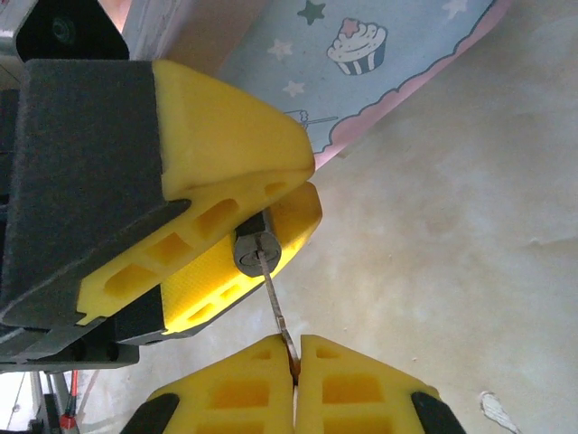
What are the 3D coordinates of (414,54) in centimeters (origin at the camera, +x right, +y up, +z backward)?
(3.8, 5.1, -10.8)

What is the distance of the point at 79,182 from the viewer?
0.223 ft

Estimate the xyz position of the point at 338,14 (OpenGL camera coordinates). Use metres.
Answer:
(0.013, 0.055, -0.094)

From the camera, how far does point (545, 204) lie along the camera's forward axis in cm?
9.4

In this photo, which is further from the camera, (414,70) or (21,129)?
(414,70)

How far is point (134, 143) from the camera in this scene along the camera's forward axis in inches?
2.76

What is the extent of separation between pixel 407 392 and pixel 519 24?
4.55 inches

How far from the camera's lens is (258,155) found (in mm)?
77

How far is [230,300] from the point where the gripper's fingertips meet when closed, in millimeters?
36

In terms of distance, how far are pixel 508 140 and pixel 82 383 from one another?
0.408 metres

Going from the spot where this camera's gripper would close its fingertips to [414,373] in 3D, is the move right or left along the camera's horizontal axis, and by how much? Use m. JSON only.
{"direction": "right", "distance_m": 0.039}

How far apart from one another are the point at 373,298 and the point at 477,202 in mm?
47

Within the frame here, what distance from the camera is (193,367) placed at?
8.07 inches

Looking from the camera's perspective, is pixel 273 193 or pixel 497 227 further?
pixel 497 227

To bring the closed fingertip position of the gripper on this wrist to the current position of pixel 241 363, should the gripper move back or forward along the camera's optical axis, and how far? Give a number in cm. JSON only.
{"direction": "back", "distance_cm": 1.9}

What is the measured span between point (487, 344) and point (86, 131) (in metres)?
0.112

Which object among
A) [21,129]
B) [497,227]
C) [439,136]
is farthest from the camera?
[439,136]

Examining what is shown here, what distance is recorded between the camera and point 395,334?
118mm

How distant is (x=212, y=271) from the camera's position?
10.7 centimetres

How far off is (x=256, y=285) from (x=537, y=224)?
8.6 centimetres

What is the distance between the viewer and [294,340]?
151 mm

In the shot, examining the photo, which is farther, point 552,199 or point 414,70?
point 414,70

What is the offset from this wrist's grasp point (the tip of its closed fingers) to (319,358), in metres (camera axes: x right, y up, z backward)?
(0.006, 0.005, 0.016)

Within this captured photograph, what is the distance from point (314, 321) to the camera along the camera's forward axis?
14.5cm

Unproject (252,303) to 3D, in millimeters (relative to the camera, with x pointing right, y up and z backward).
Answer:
(-18, -41, -178)

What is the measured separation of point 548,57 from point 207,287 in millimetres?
121

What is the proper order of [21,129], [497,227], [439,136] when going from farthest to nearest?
[439,136], [497,227], [21,129]
